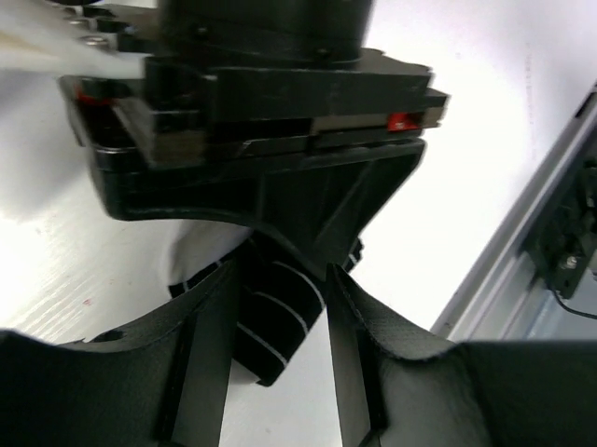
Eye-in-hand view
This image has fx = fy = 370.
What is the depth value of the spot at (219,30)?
That's 0.078 m.

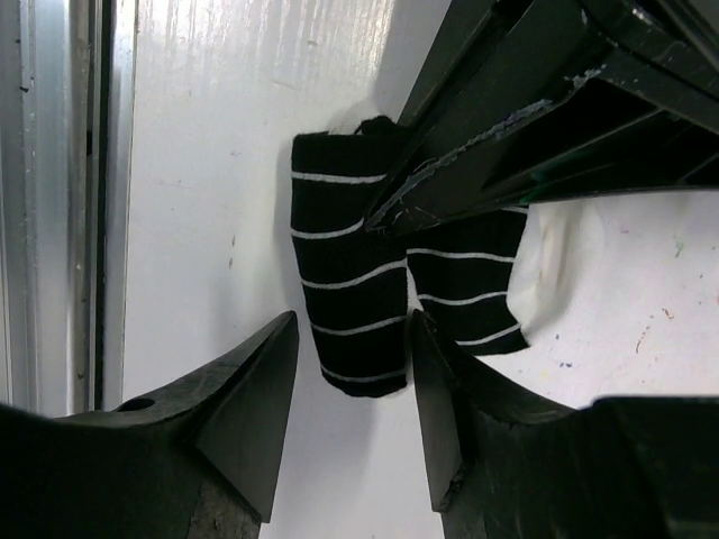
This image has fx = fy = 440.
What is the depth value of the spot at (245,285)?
That's 0.157 m.

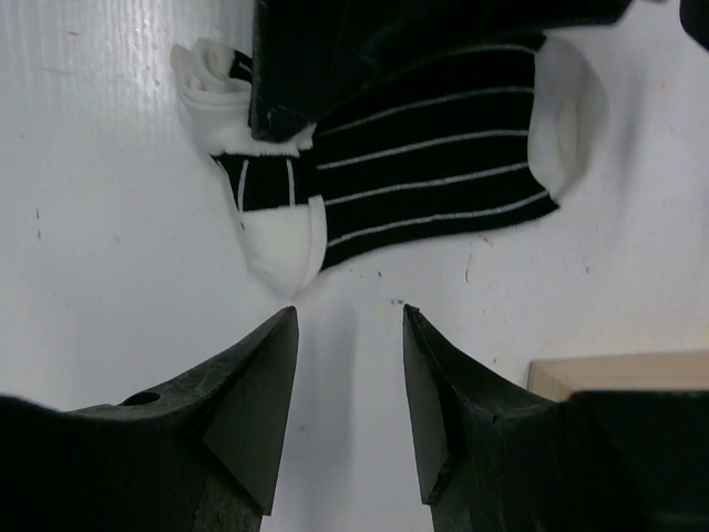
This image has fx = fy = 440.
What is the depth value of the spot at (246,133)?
That's 0.170 m.

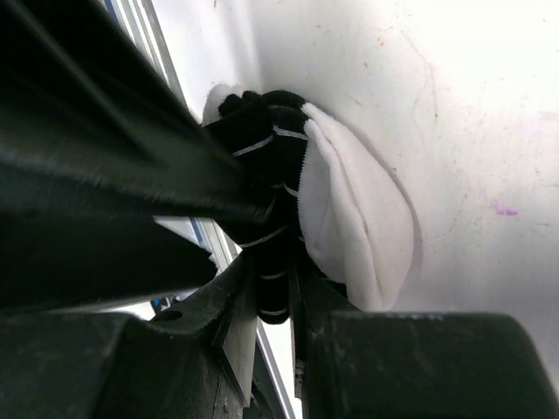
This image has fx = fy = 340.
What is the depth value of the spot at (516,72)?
That's 0.061 m.

